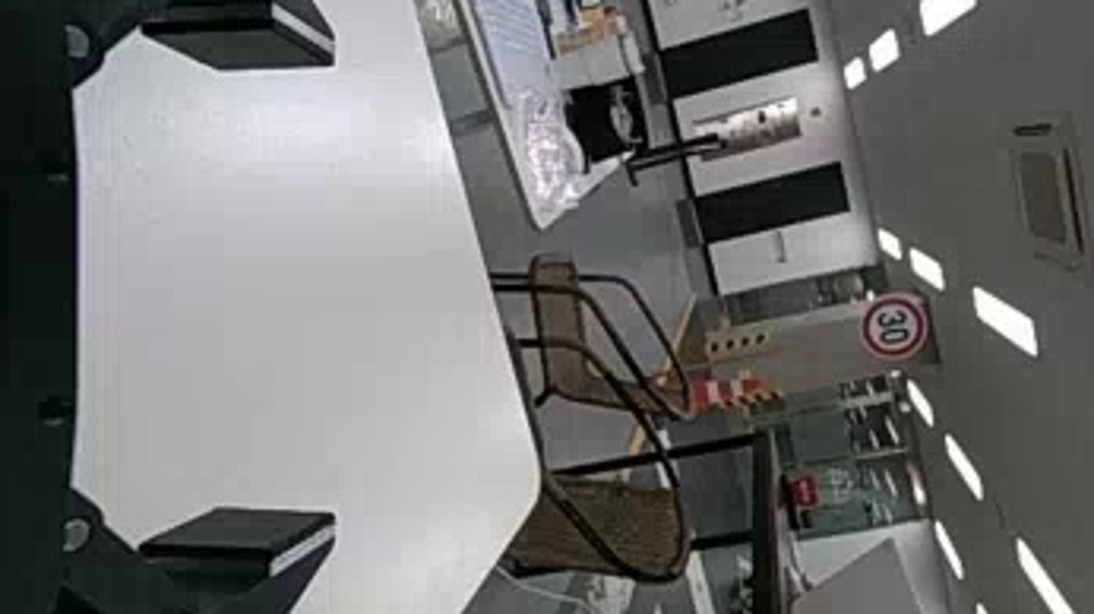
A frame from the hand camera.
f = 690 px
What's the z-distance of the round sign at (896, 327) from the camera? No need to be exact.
477 centimeters
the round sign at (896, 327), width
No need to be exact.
44 centimeters
